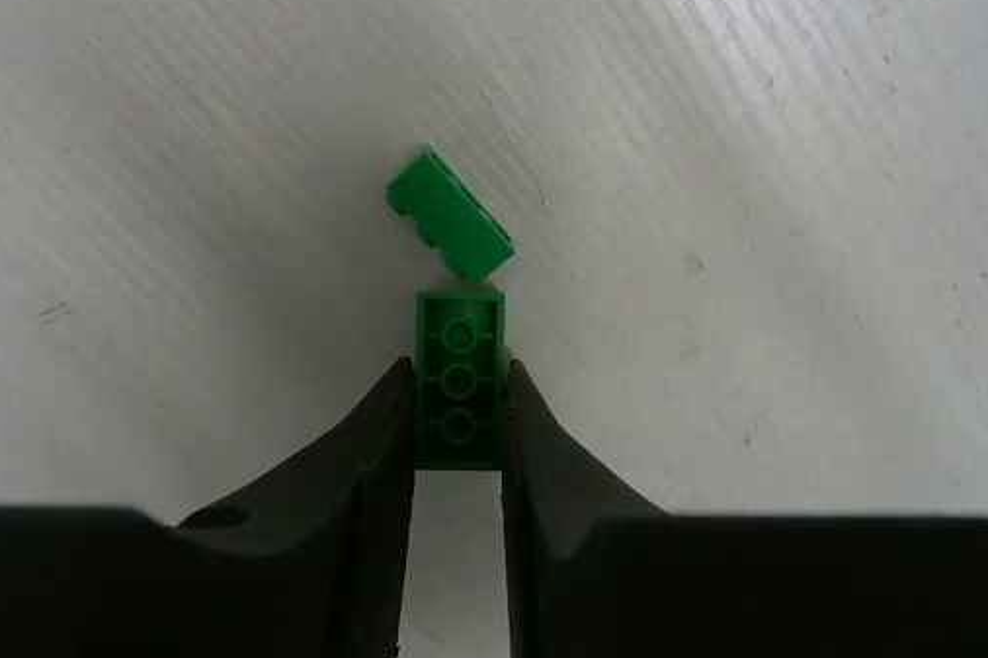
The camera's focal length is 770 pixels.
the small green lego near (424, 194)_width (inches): 0.5
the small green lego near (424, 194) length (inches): 0.9
